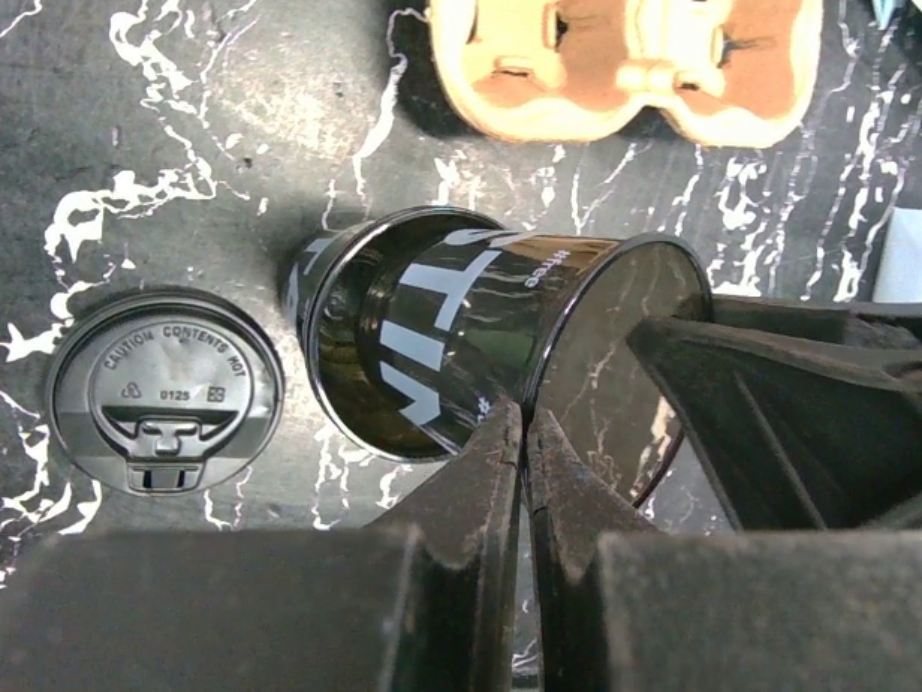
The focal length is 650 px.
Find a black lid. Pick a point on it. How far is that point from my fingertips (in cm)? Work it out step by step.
Where the fingertips would meet: at (522, 416), depth ≈ 14.9 cm
Black lid: at (163, 381), depth ≈ 26.1 cm
Forward = object depth - fingertip depth = 26.1 - 14.9 = 11.2 cm
Right of the fingertips ≈ -14.8 cm
Down from the fingertips ≈ 0.0 cm
Straight-line distance = √(forward² + right² + down²) = √(11.2² + (-14.8)² + 0.0²) = 18.6 cm
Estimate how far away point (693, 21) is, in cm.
34.7
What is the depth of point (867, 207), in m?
0.465
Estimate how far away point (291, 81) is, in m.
0.268
